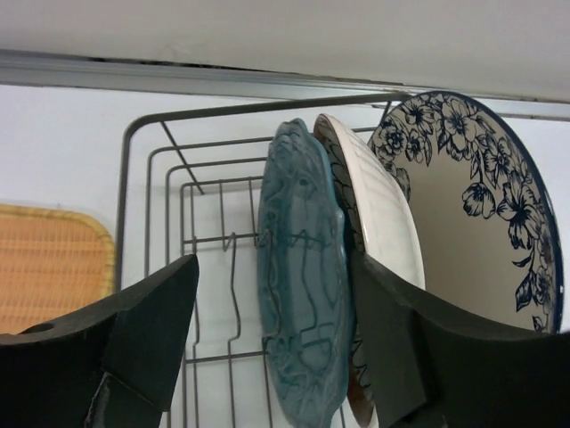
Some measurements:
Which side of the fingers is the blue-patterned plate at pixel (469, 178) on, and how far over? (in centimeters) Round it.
Approximately 11 cm right.
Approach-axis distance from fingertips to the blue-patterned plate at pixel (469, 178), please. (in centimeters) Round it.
Close to 7 cm.
